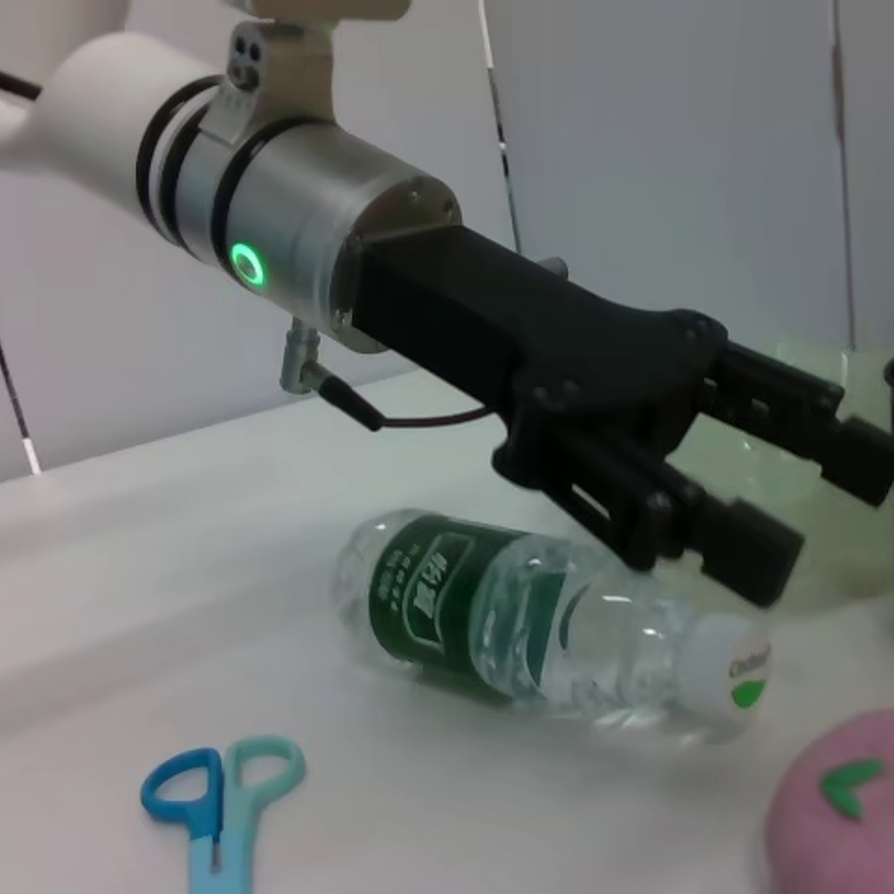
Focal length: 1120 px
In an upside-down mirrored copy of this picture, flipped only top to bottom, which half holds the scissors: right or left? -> left
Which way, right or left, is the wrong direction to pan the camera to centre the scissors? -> right
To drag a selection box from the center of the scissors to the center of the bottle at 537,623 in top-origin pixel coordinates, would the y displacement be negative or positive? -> negative
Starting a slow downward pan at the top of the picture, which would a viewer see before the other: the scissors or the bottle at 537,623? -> the bottle
